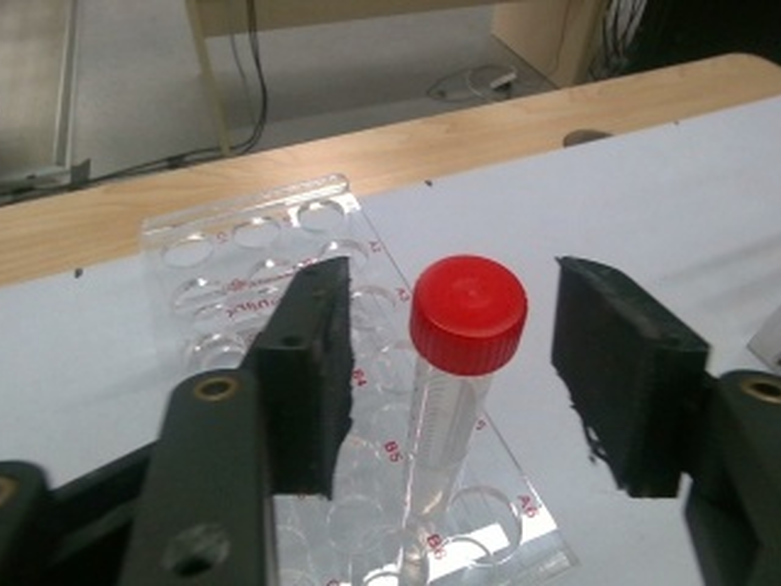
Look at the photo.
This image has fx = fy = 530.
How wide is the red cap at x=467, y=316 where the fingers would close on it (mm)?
around 20 mm
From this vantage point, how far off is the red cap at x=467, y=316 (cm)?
around 9.1 cm
